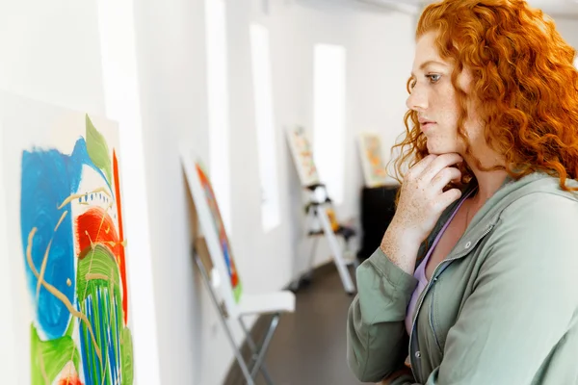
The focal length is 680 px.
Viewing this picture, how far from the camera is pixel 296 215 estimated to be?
737 cm

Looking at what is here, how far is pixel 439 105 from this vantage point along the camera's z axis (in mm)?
1553

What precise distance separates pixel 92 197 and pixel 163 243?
135 cm

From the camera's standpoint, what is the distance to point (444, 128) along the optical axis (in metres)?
1.57

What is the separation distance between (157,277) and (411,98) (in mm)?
1418

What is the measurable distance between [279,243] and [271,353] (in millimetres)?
1714

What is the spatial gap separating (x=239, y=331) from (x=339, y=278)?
315 centimetres

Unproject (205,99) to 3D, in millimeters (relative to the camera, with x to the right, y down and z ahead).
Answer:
(-491, -548, 3979)

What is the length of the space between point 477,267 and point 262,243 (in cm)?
464

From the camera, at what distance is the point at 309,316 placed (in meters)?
6.18

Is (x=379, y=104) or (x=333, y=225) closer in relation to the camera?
(x=333, y=225)

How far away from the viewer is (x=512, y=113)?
144 centimetres

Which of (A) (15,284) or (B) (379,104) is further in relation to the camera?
(B) (379,104)

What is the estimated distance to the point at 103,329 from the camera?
1505 mm

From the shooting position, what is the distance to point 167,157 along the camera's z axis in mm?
2941

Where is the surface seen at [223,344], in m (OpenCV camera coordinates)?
(-0.42, 0.98, 4.35)

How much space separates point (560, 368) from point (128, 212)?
145 centimetres

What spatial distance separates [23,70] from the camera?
123 cm

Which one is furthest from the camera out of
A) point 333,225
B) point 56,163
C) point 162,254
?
point 333,225

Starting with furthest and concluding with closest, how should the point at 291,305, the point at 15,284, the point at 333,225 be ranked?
the point at 333,225 → the point at 291,305 → the point at 15,284

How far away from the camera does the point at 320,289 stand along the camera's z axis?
23.9 ft

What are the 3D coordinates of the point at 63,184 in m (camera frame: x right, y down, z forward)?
(-0.42, -0.02, 1.27)

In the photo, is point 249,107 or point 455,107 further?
point 249,107
